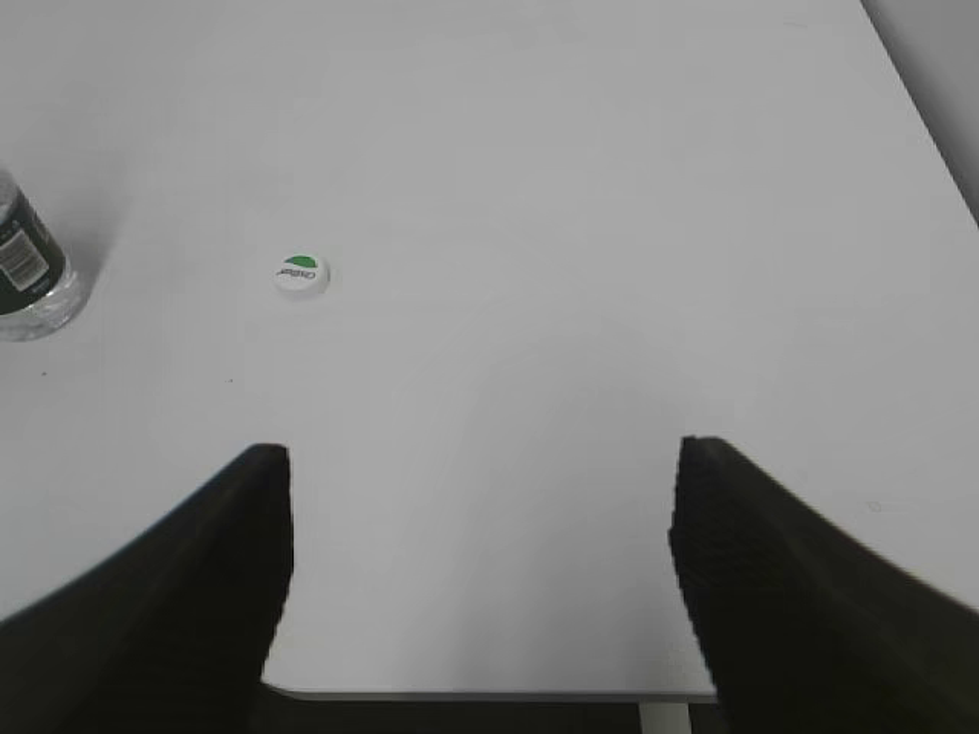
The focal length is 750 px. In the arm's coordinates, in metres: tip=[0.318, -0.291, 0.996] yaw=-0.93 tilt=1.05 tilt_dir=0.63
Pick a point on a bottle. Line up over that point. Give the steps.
Bottle: pixel (42, 294)
Spot straight below the gripper: (469, 731)
Offset right in the image: about -0.231 m
Offset up in the image: about 0.214 m
Image right, in the arm's axes = (cos(yaw), sin(yaw)) = (cos(-0.93), sin(-0.93)) = (0.598, -0.802)
Image up, in the arm's axes = (-sin(yaw), cos(yaw)) = (0.802, 0.598)
Move = offset right * image right + offset up * image up = -0.231 * (0.598, -0.802) + 0.214 * (0.802, 0.598) = (0.033, 0.313) m
Target = tip + move = (0.318, -0.291) + (0.033, 0.313) = (0.351, 0.022) m
Distance to move = sqrt(0.033^2 + 0.313^2) = 0.315 m
Lined up to begin with (within 0.02 m)? 0.315 >= 0.02, so no
